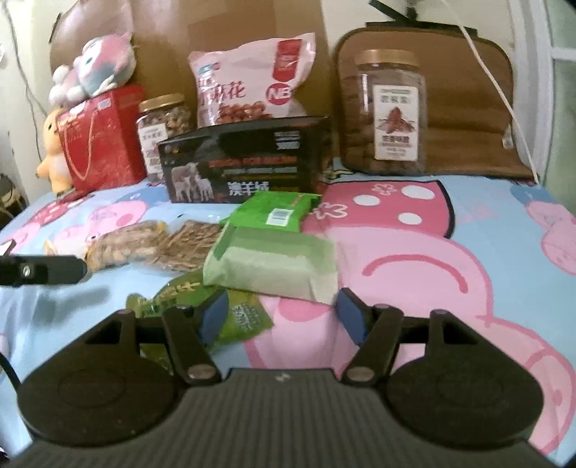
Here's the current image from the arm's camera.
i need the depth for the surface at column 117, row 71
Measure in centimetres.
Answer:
~37.9 cm
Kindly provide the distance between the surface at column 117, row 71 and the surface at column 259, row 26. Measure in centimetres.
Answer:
~28.7 cm
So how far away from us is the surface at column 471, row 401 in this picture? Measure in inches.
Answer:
~1.5 in
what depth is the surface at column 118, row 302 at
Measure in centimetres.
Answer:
~17.6 cm
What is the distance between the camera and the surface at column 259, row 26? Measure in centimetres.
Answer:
~38.6 cm
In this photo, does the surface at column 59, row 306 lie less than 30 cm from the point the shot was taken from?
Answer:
yes
